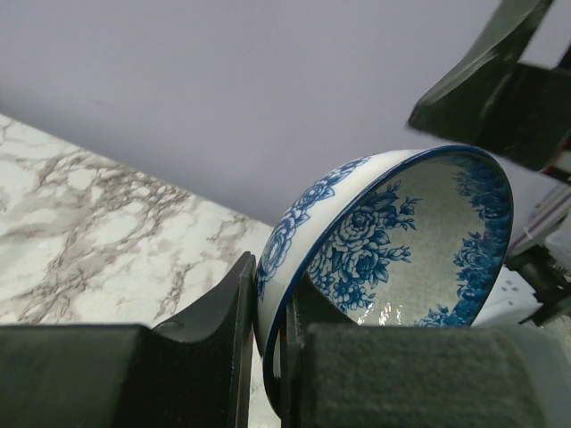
Does the gap between the lens and point x=475, y=210 exceed 11 cm? True or false?
True

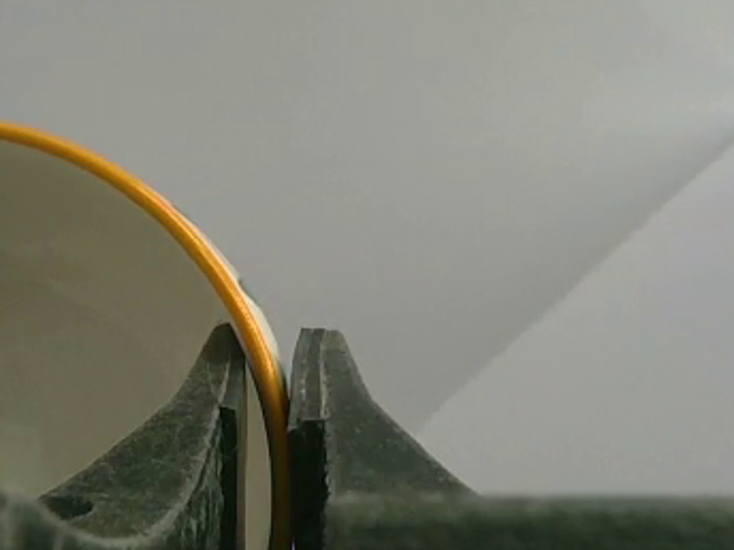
Does the gap between the lens and point x=671, y=357 exceed 200 cm? True or false?
False

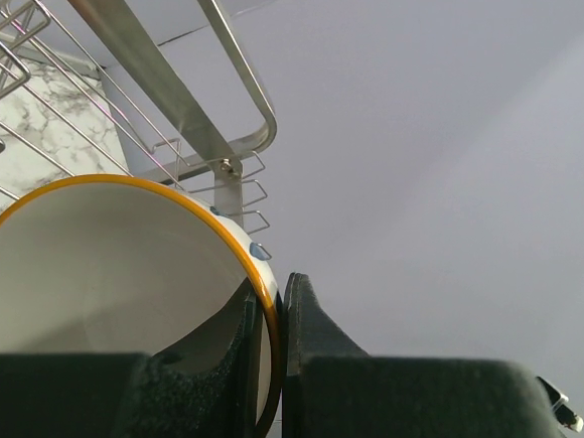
Does the gap between the lens and point x=550, y=356 exceed 200 cm? True or false?
False

